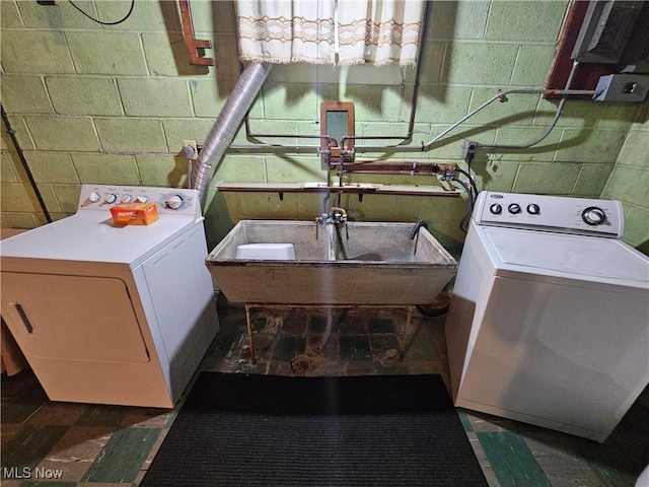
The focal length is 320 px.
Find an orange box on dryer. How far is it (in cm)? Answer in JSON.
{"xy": [134, 213], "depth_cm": 156.4}
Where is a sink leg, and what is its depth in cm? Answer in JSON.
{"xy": [249, 333], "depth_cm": 170.7}
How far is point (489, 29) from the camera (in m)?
1.61
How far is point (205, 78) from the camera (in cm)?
170.7
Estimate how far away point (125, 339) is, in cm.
139.5
